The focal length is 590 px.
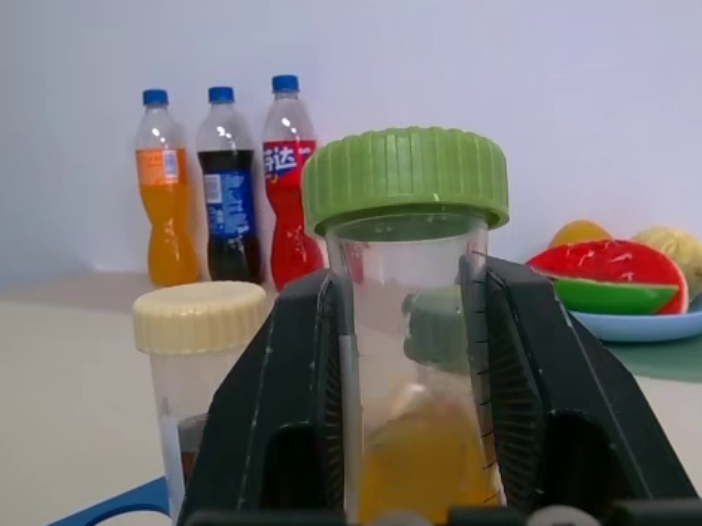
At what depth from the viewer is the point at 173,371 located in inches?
5.97

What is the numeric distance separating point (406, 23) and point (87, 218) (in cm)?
55.3

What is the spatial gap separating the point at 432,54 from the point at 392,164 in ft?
1.942

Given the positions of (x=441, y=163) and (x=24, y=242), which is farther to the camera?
(x=24, y=242)

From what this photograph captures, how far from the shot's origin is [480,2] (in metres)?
0.606

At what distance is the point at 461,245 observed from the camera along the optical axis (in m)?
0.092

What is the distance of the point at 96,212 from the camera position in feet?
2.877

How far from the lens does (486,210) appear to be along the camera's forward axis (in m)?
0.092

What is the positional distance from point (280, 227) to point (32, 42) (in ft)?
1.648

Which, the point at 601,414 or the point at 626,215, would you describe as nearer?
the point at 601,414

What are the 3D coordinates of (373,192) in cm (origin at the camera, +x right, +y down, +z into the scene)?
(0.3, -1.0, 8.8)

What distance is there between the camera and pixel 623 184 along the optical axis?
1.908 feet

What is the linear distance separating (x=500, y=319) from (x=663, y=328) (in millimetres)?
405

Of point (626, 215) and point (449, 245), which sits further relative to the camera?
point (626, 215)

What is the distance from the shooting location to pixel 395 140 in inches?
3.50

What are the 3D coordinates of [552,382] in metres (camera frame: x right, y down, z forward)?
(0.023, 0.014, 0.067)

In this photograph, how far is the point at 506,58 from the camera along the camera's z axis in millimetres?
606

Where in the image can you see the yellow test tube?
(406, 353)
